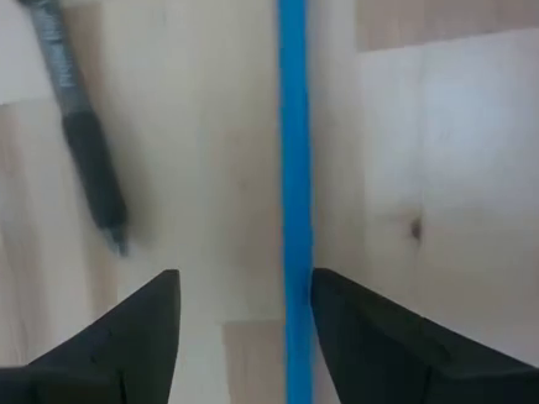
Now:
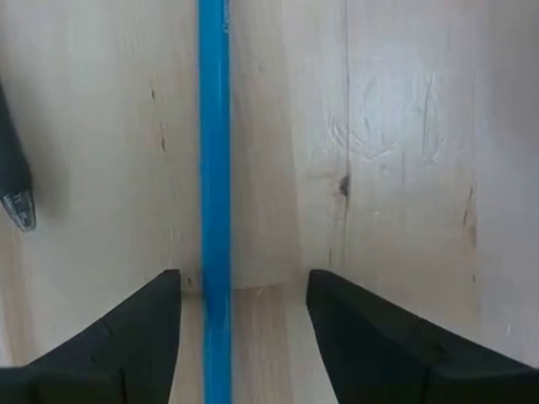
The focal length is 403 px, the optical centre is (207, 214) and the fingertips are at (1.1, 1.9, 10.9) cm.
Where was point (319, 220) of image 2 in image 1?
[390, 256]
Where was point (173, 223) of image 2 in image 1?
[257, 255]
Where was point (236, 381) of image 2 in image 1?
[317, 400]
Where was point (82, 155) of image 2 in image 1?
[173, 194]
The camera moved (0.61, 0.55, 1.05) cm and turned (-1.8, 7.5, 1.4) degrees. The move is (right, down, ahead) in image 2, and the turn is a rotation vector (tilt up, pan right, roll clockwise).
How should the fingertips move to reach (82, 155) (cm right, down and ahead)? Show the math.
In image 1: (173, 194)
Lens distortion: small
Corrected for the turn = (173, 194) rotated by (1.8, -7.5, -1.4) degrees = (118, 182)
Parallax in x = 118 - 82 = 36 px
Pixels from centre = 118 - 207 = -89 px
Depth = (focal length × move right - pixels from centre × move ahead) / parallax = (403 × 0.61 - (-89) × 1.05) / 36 = (245.83 - (-93.45)) / 36 = 339.28 / 36 = 9.4 cm
Right of the camera = (x - centre x) × depth / focal length = (82 - 207) × 9.4 / 403 = -2.9 cm
Down from the camera = (y - centre y) × depth / focal length = (155 - 214) × 9.4 / 403 = -1.4 cm
Offset = (right, down, depth) - fingertips = (-2.9, -1.4, 9.4) - (1.1, 1.9, 10.9) = (-4.0, -3.3, -1.5) cm
Would closing now pinch that exact spot? no
